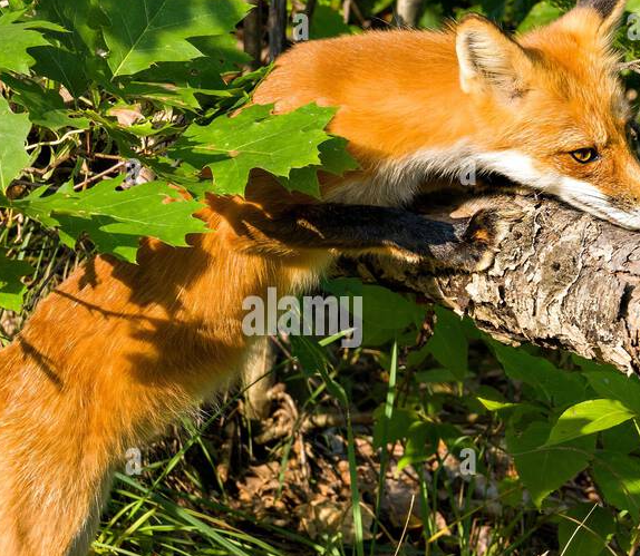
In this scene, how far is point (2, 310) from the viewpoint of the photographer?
6.40 m

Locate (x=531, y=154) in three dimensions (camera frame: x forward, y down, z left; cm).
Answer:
(553, -48, -82)

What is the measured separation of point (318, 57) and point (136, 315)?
125cm

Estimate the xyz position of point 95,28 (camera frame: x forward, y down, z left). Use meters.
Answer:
(4.39, -0.77, 0.69)

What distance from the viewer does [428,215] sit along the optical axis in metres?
5.36

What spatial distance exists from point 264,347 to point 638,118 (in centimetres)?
211

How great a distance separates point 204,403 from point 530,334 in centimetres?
211

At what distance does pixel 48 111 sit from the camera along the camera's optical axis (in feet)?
13.6

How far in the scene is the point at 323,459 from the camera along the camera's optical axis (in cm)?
733

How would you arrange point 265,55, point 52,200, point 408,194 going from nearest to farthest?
point 52,200 < point 408,194 < point 265,55

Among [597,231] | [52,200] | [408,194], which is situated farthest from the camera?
[408,194]

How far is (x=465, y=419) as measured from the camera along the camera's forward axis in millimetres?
7434

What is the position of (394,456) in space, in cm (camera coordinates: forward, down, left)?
(728, 93, -39)

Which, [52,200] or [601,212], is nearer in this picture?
[52,200]

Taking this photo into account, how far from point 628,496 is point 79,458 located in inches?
82.6

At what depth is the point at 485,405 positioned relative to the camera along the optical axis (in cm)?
583

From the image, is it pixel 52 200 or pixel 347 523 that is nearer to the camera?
pixel 52 200

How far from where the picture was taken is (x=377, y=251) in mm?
5228

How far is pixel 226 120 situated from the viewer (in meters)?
4.33

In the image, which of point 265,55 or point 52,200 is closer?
point 52,200

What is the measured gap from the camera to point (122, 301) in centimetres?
552

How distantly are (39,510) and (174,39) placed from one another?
1.92 m

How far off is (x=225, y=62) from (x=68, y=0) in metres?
0.54
